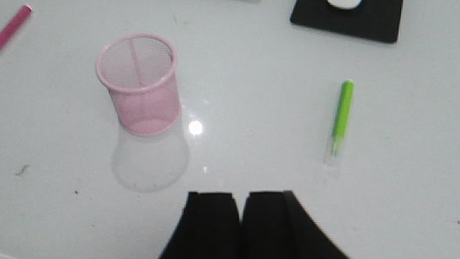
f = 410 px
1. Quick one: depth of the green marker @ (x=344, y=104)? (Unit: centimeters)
53.4 centimeters
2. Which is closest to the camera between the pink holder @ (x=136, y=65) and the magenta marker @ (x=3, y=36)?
The pink holder
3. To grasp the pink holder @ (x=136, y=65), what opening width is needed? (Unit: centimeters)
7.9 centimeters
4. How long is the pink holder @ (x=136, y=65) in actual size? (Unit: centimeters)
12.3 centimeters
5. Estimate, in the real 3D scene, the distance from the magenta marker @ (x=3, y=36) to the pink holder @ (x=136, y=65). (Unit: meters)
0.236 meters
